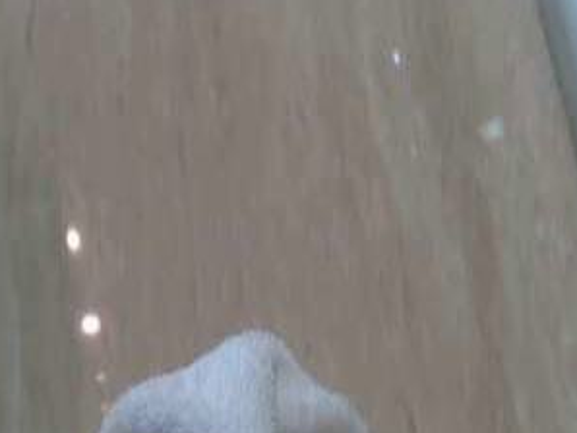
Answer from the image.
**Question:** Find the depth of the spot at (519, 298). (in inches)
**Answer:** around 14.2 in

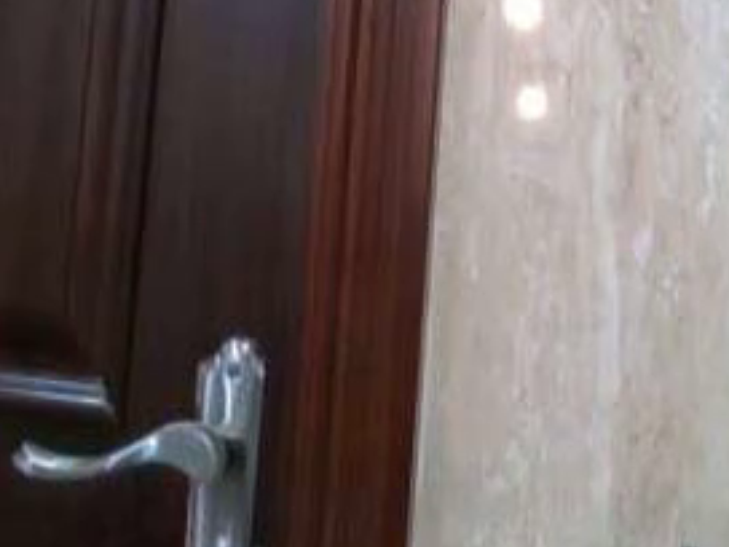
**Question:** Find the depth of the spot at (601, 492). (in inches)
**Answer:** around 13.7 in

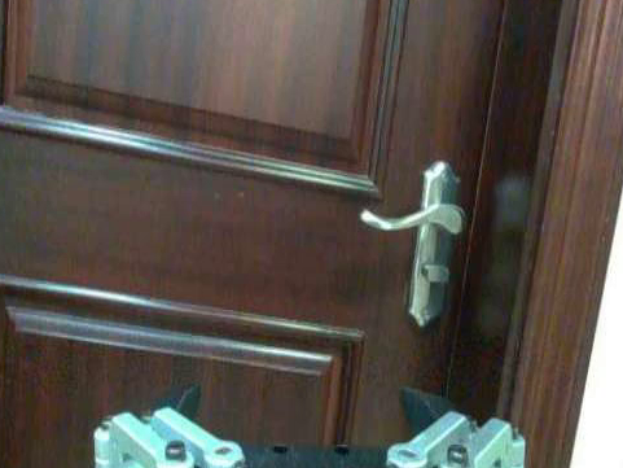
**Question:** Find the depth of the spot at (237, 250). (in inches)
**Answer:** around 18.3 in

